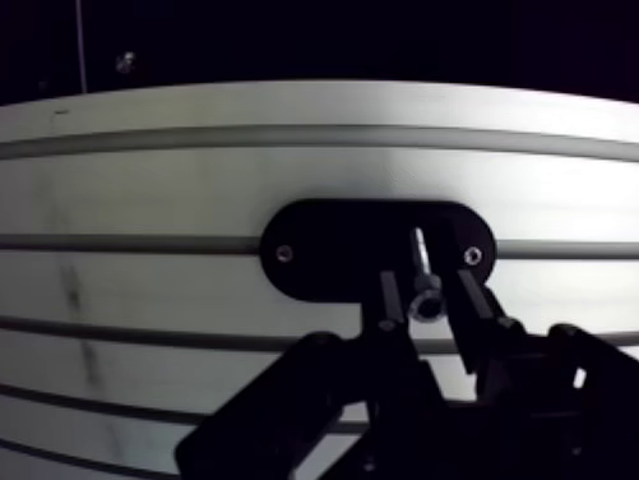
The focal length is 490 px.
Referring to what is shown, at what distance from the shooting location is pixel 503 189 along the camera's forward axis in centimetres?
20.9

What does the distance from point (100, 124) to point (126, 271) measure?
73mm

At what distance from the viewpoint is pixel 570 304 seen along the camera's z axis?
0.221m

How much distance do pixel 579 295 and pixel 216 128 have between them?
0.633 feet

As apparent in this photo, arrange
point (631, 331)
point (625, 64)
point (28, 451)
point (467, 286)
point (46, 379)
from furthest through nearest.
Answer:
point (28, 451)
point (46, 379)
point (631, 331)
point (625, 64)
point (467, 286)

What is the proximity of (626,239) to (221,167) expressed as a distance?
199 millimetres

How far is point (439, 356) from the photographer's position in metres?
0.233

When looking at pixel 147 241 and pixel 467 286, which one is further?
pixel 147 241

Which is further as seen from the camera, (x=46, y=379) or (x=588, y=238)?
(x=46, y=379)

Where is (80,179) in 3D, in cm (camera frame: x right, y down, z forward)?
(-11.8, -3.0, 22.0)

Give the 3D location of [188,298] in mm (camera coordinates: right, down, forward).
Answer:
(-64, 28, 232)

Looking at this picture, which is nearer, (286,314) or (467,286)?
(467,286)

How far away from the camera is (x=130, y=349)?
243 millimetres

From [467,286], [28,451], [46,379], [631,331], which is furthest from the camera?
[28,451]

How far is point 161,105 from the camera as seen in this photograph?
0.683 feet

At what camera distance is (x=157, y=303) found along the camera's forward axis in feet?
0.768

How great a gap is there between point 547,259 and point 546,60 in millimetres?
94

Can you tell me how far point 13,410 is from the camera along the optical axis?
264 mm

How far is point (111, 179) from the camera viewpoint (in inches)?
8.62

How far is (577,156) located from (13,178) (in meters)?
0.283

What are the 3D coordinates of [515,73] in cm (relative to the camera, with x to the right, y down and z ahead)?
(8.7, -7.5, 19.7)

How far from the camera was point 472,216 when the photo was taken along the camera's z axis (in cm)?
20.5

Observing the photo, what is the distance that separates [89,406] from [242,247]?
144 millimetres
